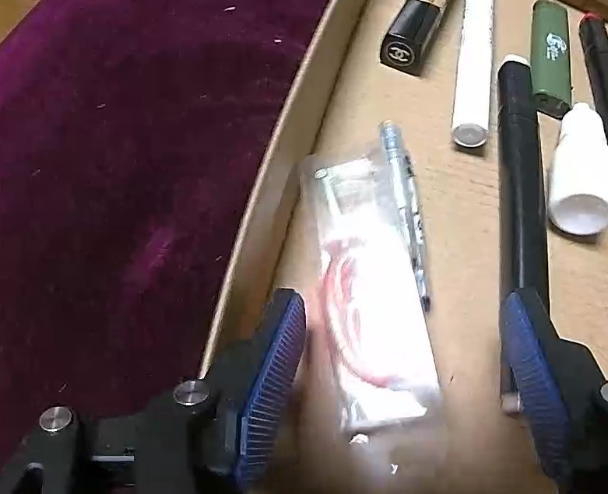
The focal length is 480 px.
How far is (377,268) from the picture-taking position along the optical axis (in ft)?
0.476

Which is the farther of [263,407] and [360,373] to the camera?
[360,373]

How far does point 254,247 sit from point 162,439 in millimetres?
62

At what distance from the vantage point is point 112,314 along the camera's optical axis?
138 millimetres

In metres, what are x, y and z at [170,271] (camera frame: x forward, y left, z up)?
(0.145, 0.042, -0.008)

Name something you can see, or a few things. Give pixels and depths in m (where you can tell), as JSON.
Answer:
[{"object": "white tube", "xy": [474, 48], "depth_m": 0.176}, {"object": "silver pen", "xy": [406, 215], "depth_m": 0.152}, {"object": "lipstick", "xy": [422, 17], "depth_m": 0.181}, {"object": "clear packet", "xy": [375, 301]}, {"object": "green lighter", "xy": [552, 60], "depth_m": 0.184}, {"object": "white bottle", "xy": [583, 173], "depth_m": 0.144}]

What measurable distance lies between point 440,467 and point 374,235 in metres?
0.076

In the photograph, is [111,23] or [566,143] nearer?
[566,143]

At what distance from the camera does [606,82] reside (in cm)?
18.5

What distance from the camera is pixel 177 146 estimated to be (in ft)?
0.532

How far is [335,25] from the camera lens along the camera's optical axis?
15.9 cm

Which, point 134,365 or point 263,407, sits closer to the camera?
point 263,407

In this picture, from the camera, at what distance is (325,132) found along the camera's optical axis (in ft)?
0.563

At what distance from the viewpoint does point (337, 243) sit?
149 mm

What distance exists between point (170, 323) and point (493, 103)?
0.152 meters

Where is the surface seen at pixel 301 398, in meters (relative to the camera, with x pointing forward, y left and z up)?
(0.136, 0.002, -0.045)

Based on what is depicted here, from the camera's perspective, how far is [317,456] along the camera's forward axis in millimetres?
130

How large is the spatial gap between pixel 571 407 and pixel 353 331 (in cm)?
7.4
